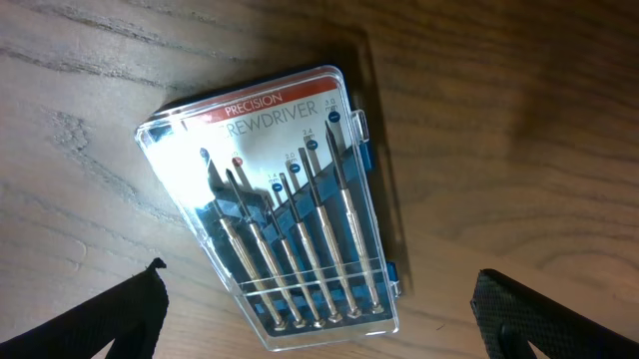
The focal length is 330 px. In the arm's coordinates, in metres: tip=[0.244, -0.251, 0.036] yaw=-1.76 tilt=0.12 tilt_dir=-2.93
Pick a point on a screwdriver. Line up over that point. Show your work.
Screwdriver: pixel (351, 214)
Going straight down, the gripper lands at: (312, 211)
Offset right in the picture ≈ 0.017 m
Offset up in the picture ≈ -0.002 m
Picture right, in the arm's axes = (cos(yaw), sin(yaw)) = (cos(-1.76), sin(-1.76)) = (-0.188, -0.982)
Picture up, in the arm's axes = (-sin(yaw), cos(yaw)) = (0.982, -0.188)
Move = offset right × picture right + offset up × picture up = 0.017 × (-0.188, -0.982) + (-0.002) × (0.982, -0.188) = (-0.005, -0.016) m
Target = tip + move = (0.244, -0.251) + (-0.005, -0.016) = (0.239, -0.267) m
Distance to move = √((-0.005)² + (-0.016)²) = 0.017 m
Already lined up (within 0.02 m)? 0.017 < 0.02, so yes
